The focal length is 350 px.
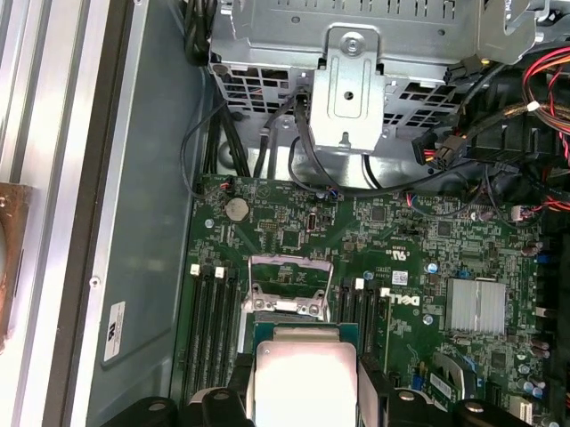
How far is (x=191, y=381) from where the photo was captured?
11.60 inches

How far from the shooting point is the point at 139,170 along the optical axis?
0.19m

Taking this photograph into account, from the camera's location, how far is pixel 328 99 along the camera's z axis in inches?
9.23

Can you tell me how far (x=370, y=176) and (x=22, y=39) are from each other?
371 millimetres

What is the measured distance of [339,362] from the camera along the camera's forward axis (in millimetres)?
146

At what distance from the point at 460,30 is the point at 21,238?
0.40 m

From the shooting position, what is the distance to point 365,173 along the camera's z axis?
324 millimetres

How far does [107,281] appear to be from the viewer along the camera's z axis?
162 mm

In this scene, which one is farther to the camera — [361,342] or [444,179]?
[444,179]

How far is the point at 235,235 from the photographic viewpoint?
0.31m

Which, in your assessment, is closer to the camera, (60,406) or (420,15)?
(60,406)

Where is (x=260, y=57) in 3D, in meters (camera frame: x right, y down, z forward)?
(-0.017, -0.110, 0.241)

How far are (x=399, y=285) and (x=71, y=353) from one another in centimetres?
24.3

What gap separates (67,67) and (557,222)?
1.550 feet

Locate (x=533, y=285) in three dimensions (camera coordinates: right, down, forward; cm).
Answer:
(21.3, 5.8, 29.9)

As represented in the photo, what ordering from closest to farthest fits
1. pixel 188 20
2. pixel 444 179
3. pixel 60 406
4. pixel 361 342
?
pixel 60 406 → pixel 188 20 → pixel 361 342 → pixel 444 179

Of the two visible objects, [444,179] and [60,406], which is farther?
[444,179]

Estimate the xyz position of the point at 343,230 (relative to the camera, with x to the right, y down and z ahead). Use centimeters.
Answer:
(5.1, 1.2, 30.8)

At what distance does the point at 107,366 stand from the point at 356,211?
0.22 meters

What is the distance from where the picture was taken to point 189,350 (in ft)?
0.97

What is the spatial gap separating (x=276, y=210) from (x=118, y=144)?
165 millimetres

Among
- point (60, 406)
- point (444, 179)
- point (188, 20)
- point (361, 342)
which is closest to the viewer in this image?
point (60, 406)

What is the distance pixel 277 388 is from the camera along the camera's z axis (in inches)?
5.67
